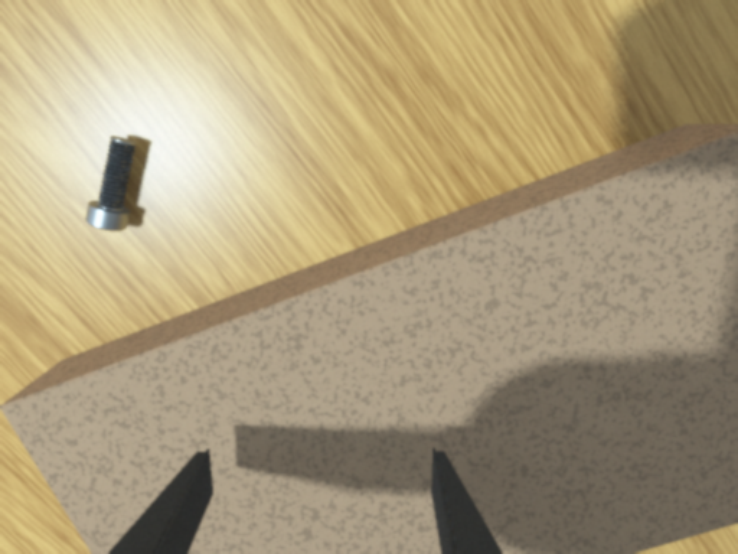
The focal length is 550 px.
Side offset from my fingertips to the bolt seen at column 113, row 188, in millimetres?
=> Left by 67 mm
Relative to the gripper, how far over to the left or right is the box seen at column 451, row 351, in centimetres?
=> Right by 3.7 cm
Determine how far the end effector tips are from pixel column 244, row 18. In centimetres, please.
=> 13.5 cm
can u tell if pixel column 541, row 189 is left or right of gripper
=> Right
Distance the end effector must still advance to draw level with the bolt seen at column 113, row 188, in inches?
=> 1.5 in
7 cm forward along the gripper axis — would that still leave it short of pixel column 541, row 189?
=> No
